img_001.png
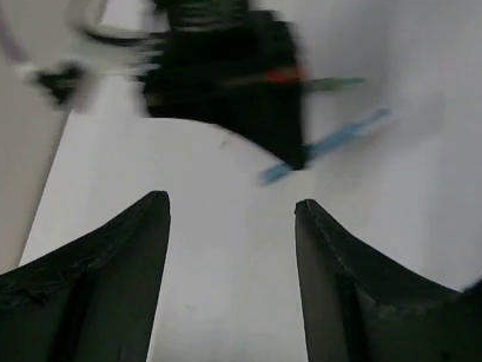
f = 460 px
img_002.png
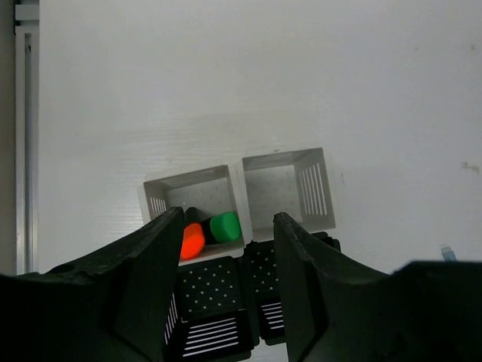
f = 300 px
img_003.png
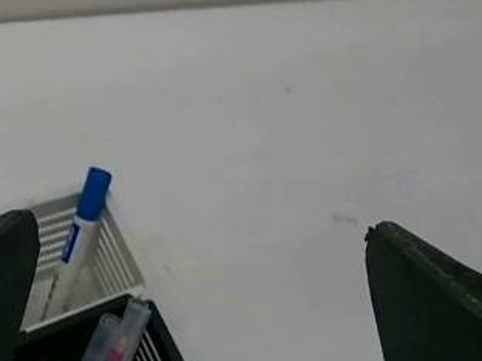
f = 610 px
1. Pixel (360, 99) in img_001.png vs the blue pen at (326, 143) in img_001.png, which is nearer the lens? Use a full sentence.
From the camera's viewpoint, the closer of pixel (360, 99) in img_001.png and the blue pen at (326, 143) in img_001.png is the blue pen at (326, 143) in img_001.png.
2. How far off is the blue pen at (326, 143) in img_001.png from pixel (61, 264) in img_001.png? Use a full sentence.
The real-world distance between pixel (61, 264) in img_001.png and the blue pen at (326, 143) in img_001.png is approximately 268 millimeters.
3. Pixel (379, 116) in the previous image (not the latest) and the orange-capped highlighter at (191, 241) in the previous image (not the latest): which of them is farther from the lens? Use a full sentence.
Looking at pixel (379, 116) in the previous image (not the latest) and the orange-capped highlighter at (191, 241) in the previous image (not the latest), the one further back is pixel (379, 116) in the previous image (not the latest).
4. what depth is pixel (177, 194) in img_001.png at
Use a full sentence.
From where the picture was taken, pixel (177, 194) in img_001.png is about 510 millimeters away.
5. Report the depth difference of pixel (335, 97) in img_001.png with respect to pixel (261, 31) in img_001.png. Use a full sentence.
The depth of pixel (335, 97) in img_001.png minus the depth of pixel (261, 31) in img_001.png comes out to 171 millimeters.
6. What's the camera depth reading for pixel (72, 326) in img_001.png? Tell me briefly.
Pixel (72, 326) in img_001.png sits 75 millimeters from the camera.
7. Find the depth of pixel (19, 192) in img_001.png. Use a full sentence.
Pixel (19, 192) in img_001.png has a depth from the camera of 631 millimeters.
